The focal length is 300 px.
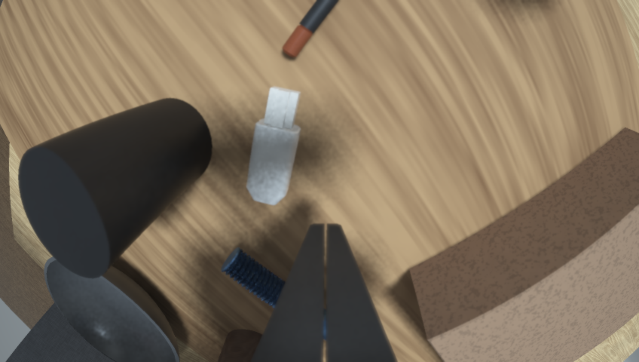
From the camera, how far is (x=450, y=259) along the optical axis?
0.139m

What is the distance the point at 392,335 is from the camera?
0.585 ft

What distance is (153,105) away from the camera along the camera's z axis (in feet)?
0.354

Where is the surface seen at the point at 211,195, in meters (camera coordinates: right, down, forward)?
(-0.055, 0.008, 0.144)

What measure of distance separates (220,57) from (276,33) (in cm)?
2.7

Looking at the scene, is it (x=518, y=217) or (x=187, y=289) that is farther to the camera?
(x=187, y=289)

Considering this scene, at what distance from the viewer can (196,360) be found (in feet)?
0.703

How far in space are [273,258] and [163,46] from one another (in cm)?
12.3

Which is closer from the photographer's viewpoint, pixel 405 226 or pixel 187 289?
pixel 405 226

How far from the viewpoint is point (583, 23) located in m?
0.092

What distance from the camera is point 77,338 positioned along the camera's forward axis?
334mm

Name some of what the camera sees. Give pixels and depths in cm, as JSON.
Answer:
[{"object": "box", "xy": [542, 270], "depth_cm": 9.6}, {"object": "bowl", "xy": [112, 314], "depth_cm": 19.6}, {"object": "cylinder", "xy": [111, 181], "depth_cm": 6.8}, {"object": "plug", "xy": [274, 148], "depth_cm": 11.8}]

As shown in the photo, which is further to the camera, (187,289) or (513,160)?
(187,289)

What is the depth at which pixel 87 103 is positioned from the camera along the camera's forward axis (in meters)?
0.128

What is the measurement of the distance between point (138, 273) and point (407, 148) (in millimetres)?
191

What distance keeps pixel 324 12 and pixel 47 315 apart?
600mm

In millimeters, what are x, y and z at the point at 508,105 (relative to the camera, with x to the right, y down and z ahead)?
(88, -35, 115)

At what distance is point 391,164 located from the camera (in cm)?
13.1
